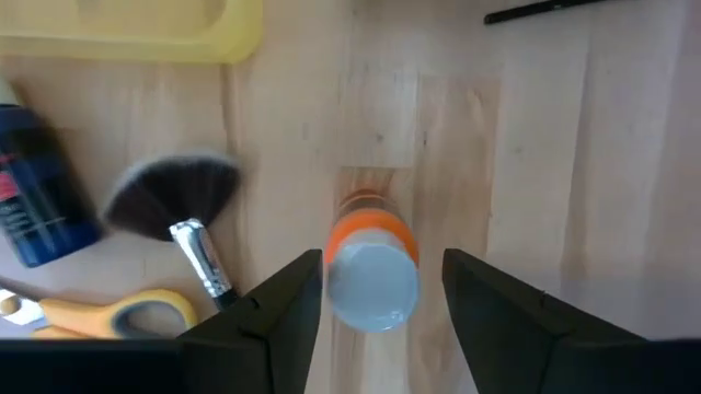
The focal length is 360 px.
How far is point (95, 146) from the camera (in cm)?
19.2
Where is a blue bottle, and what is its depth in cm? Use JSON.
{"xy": [49, 226], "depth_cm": 17.0}
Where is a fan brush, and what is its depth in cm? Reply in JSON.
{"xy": [173, 190], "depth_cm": 18.8}
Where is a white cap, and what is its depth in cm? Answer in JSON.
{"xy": [374, 273], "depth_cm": 9.0}
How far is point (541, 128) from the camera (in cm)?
19.0
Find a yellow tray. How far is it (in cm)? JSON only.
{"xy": [176, 31], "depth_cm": 18.2}
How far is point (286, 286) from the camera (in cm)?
7.8
